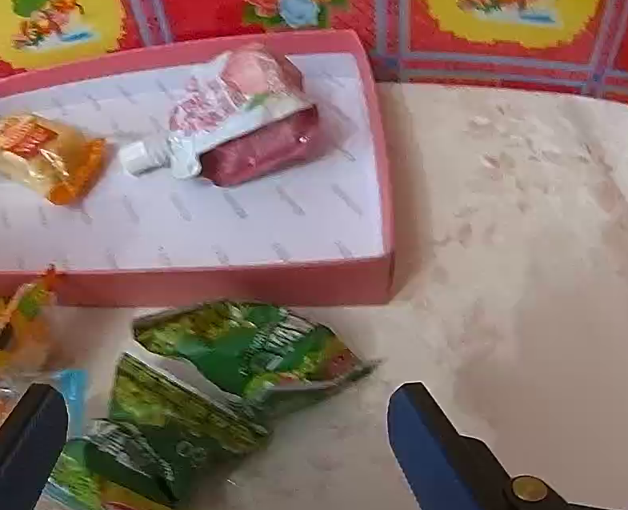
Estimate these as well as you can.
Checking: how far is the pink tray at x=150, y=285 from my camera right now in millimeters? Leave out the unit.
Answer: 179
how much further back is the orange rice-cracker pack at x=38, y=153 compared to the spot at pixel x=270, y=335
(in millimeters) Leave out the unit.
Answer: 84
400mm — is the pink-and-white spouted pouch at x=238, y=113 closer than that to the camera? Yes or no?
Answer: Yes
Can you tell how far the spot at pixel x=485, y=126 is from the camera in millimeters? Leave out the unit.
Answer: 258
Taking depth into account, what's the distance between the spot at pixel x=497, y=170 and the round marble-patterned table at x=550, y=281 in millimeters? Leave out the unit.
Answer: 69
